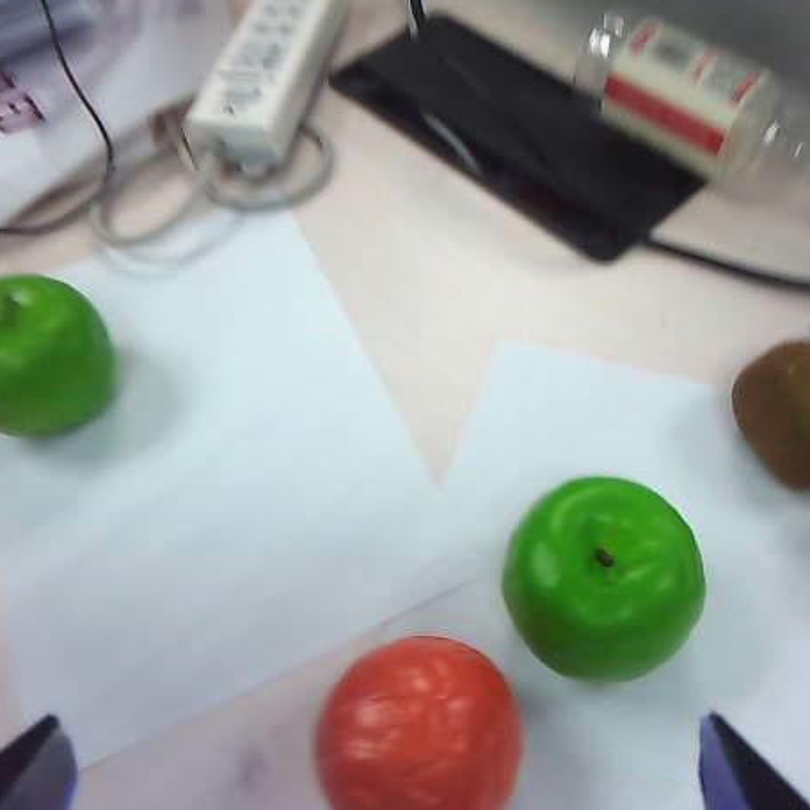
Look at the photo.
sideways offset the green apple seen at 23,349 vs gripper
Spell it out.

Left by eight inches

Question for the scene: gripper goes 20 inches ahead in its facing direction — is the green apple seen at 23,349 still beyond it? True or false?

False

